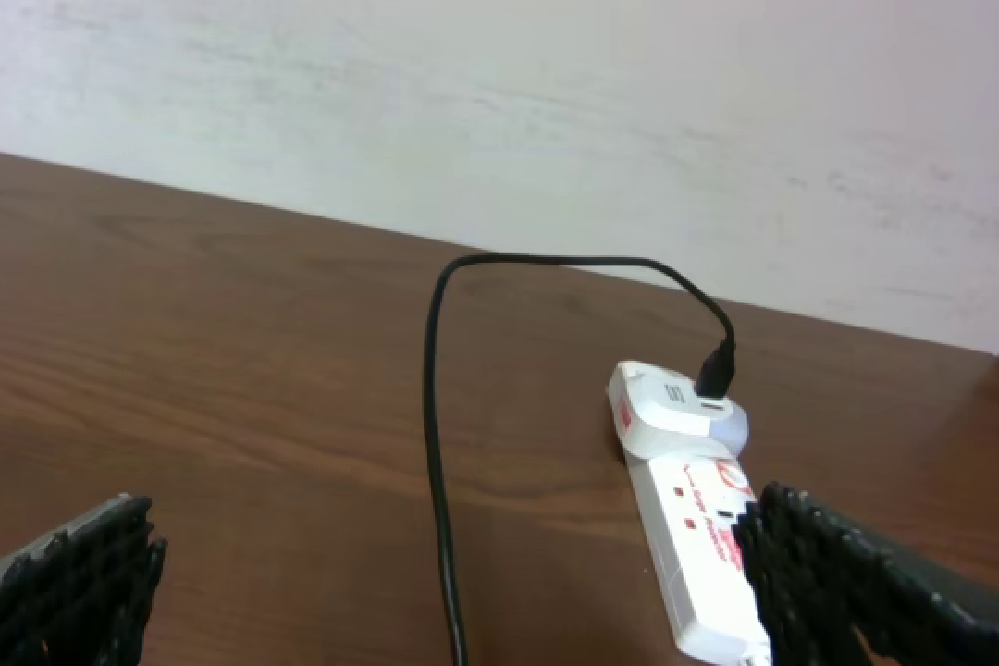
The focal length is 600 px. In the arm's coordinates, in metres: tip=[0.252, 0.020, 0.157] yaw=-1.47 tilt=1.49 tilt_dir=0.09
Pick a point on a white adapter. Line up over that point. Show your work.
White adapter: pixel (681, 428)
Going straight down, the gripper lands: below the image
Gap right in the image ≈ 0.155 m
Gap up in the image ≈ 0.198 m
Image right, in the arm's axes = (cos(yaw), sin(yaw)) = (cos(-1.47), sin(-1.47)) = (0.101, -0.995)
Image up, in the arm's axes = (-sin(yaw), cos(yaw)) = (0.995, 0.101)
Move = gap right × image right + gap up × image up = 0.155 × (0.101, -0.995) + 0.198 × (0.995, 0.101) = (0.213, -0.134) m
New position = tip + move = (0.252, 0.020) + (0.213, -0.134) = (0.465, -0.114) m
Distance to move = √(0.213² + (-0.134)²) = 0.252 m
Lined up already (within 0.02 m)? 0.252 ≥ 0.02, so no
